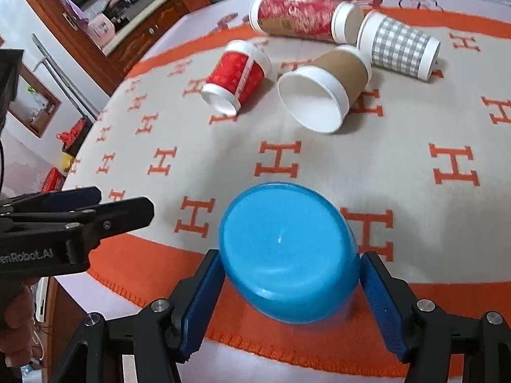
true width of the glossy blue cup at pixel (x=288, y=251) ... 5.4 centimetres.
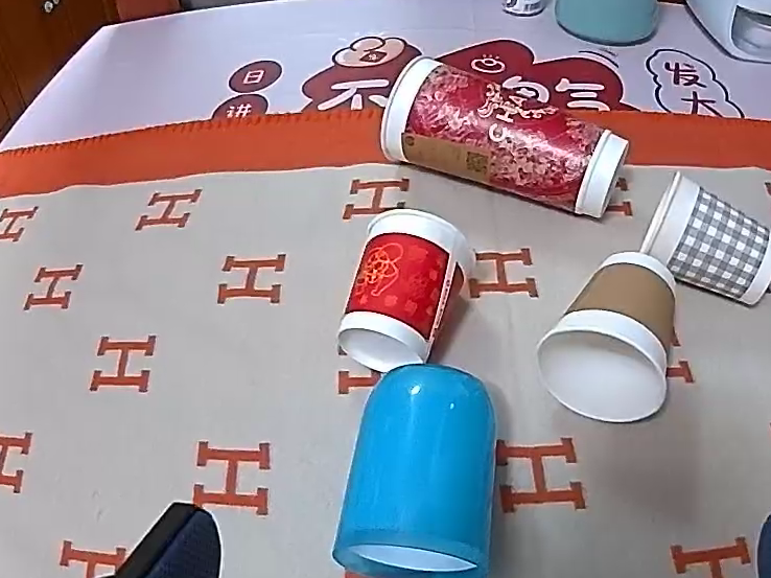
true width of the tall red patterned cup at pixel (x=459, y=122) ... 7.0 centimetres.
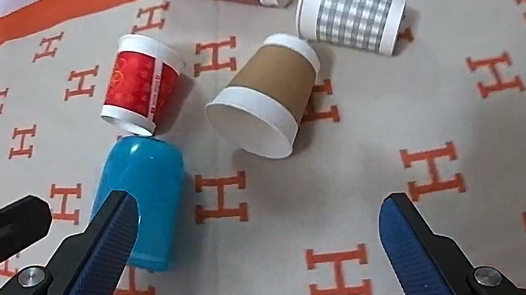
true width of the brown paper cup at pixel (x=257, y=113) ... 6.2 centimetres.
